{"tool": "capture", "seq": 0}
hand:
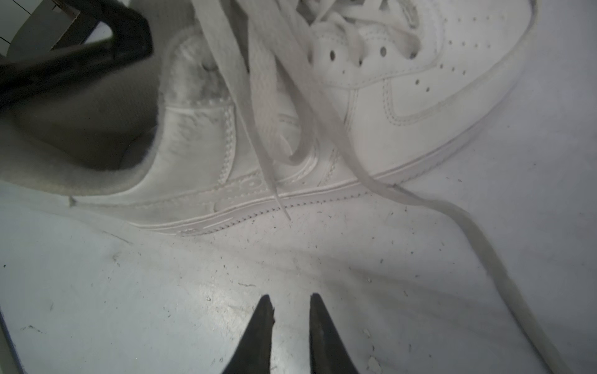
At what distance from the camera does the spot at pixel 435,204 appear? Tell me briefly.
The depth of the spot at pixel 435,204 is 0.135 meters.
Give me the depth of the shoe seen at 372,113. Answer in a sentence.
The image puts the shoe seen at 372,113 at a depth of 0.101 meters.
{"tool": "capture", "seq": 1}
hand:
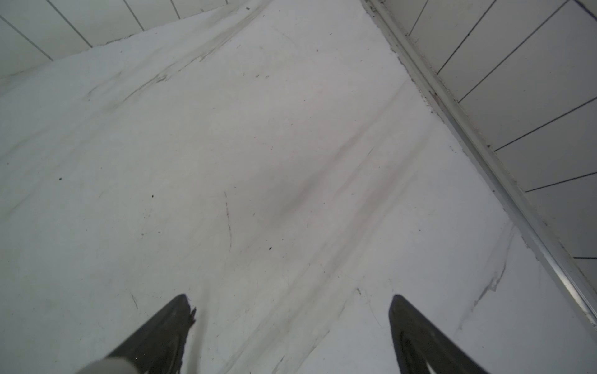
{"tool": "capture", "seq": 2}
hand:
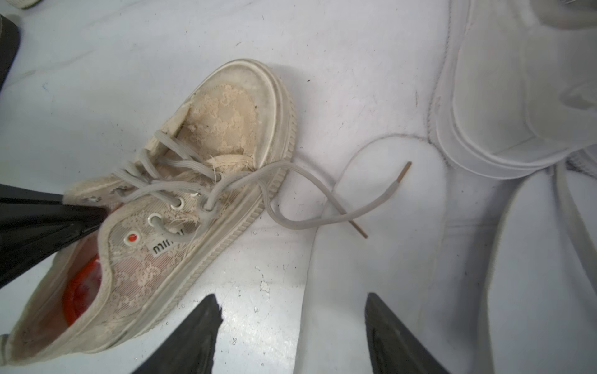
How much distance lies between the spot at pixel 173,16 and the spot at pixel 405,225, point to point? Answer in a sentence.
The distance from the spot at pixel 173,16 to the spot at pixel 405,225 is 0.350 meters.
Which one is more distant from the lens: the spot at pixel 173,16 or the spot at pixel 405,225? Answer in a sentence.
Checking the spot at pixel 173,16 against the spot at pixel 405,225, the farther from the camera turns out to be the spot at pixel 173,16.
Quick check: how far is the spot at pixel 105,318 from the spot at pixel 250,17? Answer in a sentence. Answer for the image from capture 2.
As the crow flies, the spot at pixel 105,318 to the spot at pixel 250,17 is 0.294 meters.
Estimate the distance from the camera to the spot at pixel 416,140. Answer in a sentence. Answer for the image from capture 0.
Seen from the camera, the spot at pixel 416,140 lies at a depth of 0.115 meters.
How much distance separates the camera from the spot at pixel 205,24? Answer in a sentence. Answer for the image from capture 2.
The spot at pixel 205,24 lies at roughly 0.254 meters from the camera.
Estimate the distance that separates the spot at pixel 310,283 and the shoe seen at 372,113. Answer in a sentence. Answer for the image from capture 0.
The distance of the spot at pixel 310,283 from the shoe seen at 372,113 is about 0.104 meters.
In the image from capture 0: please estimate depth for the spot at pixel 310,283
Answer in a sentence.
The camera is separated from the spot at pixel 310,283 by 0.139 meters.
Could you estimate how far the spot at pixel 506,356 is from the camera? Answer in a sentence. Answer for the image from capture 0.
The distance from the camera to the spot at pixel 506,356 is 0.109 meters.
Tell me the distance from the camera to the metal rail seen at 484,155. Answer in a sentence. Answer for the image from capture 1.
Looking through the camera, the metal rail seen at 484,155 is about 0.267 meters away.
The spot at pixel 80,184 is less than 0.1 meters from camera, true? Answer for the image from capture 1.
nope
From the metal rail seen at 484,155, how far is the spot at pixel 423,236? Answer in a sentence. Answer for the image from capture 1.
Measured point to point, the metal rail seen at 484,155 and the spot at pixel 423,236 are 0.147 meters apart.
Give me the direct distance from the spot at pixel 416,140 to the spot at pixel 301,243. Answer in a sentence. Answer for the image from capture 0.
The direct distance between the spot at pixel 416,140 and the spot at pixel 301,243 works out to 0.092 meters.
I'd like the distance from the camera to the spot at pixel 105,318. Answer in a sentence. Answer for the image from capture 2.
The distance between the camera and the spot at pixel 105,318 comes out to 0.140 meters.
